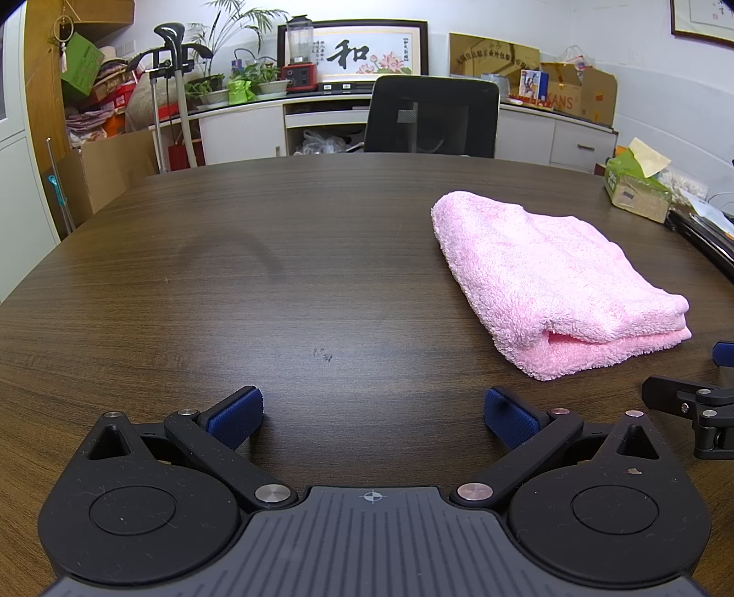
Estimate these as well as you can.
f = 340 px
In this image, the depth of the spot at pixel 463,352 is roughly 181 mm.
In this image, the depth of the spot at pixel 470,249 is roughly 207 mm.
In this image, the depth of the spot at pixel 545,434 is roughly 80 mm.
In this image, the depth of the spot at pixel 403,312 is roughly 207 mm.
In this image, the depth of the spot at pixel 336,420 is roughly 148 mm.
